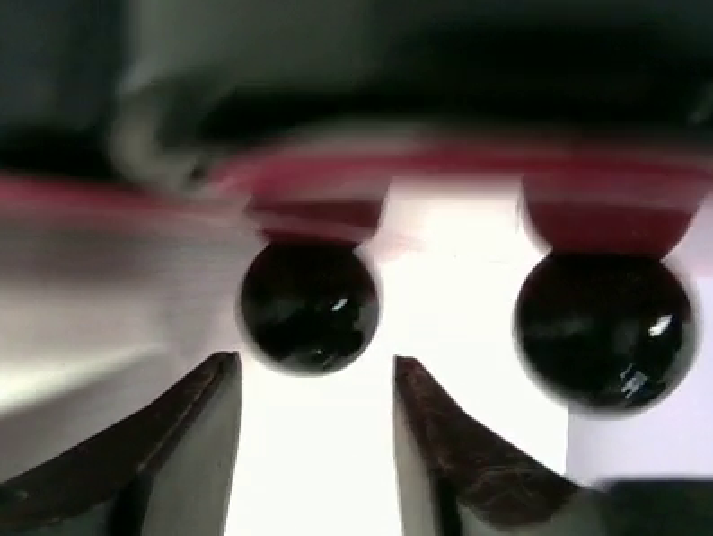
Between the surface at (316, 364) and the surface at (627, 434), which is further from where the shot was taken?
surface at (627, 434)
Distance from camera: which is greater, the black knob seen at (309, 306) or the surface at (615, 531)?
black knob seen at (309, 306)
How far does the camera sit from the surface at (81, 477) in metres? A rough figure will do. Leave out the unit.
0.08
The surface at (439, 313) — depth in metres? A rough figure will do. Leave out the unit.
0.31
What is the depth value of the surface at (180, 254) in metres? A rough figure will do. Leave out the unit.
0.16
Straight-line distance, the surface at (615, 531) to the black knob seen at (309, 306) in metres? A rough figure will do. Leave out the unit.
0.10
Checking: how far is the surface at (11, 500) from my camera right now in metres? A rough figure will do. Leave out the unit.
0.07
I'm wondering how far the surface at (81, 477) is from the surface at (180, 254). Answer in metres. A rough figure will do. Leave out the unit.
0.08
